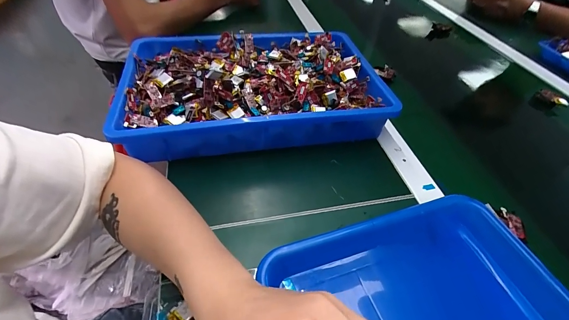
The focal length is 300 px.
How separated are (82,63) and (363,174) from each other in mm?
1297

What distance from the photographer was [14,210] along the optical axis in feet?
0.718

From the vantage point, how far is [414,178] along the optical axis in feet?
1.336

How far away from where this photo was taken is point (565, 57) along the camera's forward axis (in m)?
0.663

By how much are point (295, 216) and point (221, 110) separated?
183mm

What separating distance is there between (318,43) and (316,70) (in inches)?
2.90

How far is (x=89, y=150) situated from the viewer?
281 millimetres

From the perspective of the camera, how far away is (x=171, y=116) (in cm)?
39.8

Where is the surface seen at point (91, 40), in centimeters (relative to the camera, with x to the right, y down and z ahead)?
(-51.8, -32.2, 79.5)

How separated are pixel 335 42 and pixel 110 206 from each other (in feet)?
1.346

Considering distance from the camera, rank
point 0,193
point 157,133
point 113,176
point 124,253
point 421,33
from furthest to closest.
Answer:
point 421,33
point 124,253
point 157,133
point 113,176
point 0,193

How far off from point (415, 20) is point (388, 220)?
1013mm

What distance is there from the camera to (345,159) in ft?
1.364

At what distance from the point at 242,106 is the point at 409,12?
0.899m

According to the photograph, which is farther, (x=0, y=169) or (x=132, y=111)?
(x=132, y=111)

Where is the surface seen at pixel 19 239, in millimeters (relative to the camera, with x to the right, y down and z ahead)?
(-205, 62, 228)

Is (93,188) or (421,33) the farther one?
(421,33)

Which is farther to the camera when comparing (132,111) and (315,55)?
(315,55)

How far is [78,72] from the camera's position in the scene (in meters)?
1.221

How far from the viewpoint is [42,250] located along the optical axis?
0.258 meters

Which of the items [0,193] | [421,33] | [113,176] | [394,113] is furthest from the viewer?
[421,33]

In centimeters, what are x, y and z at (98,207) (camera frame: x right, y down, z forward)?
(-17.9, 4.6, 28.5)

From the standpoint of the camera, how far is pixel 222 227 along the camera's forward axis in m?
0.325
